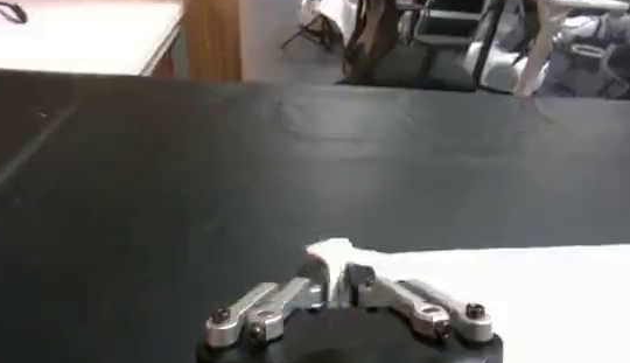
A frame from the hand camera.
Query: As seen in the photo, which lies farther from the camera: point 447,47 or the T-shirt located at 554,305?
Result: point 447,47
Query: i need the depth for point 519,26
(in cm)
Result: 278.8 cm
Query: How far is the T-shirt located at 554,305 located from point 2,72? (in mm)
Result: 592 mm
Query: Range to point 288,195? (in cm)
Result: 31.6 cm
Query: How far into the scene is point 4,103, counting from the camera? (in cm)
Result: 39.6 cm
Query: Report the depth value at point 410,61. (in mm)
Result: 1459 mm
